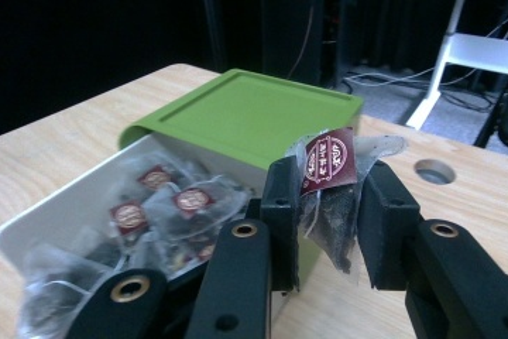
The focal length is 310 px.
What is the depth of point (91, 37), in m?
0.999
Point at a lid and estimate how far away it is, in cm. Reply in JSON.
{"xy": [244, 116], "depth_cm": 24.2}
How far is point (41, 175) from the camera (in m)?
0.373
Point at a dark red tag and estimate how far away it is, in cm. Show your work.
Position in the image: (191, 201)
Endpoints: (179, 208), (205, 192)
Apparent size = √((205 - 179)² + (208 - 192)²) = 31 px
Actual size ≈ 1.7 cm
Distance from the camera = focal length × actual size / apparent size = 310 × 1.7 / 31 = 17.0 cm
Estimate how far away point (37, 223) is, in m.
0.184
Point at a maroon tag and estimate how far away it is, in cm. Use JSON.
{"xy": [330, 167], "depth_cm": 8.4}
